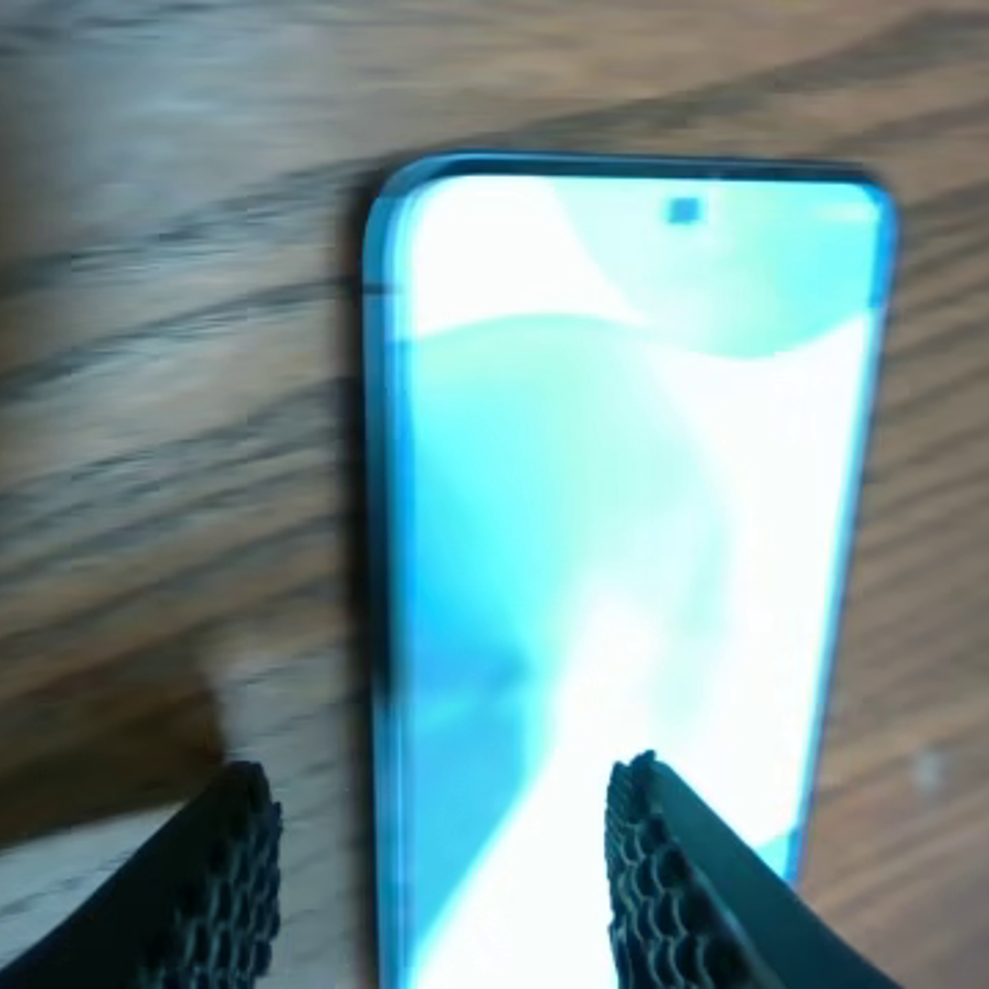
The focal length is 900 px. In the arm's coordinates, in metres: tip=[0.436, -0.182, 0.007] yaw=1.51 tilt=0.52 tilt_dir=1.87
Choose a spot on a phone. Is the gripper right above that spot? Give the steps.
Phone: pixel (627, 303)
Spot straight below the gripper: (374, 761)
Error right in the image ≈ 0.029 m
Error up in the image ≈ 0.053 m
Image right, in the arm's axes = (cos(yaw), sin(yaw)) = (cos(1.51), sin(1.51)) = (0.061, 0.998)
Image up, in the arm's axes = (-sin(yaw), cos(yaw)) = (-0.998, 0.061)
Move = error right × image right + error up × image up = 0.029 × (0.061, 0.998) + 0.053 × (-0.998, 0.061) = (-0.051, 0.032) m
Target = tip + move = (0.436, -0.182) + (-0.051, 0.032) = (0.385, -0.150) m
Distance to move = √((-0.051)² + 0.032²) = 0.060 m
Lined up (within 0.02 m)? 0.060 ≥ 0.02, so no
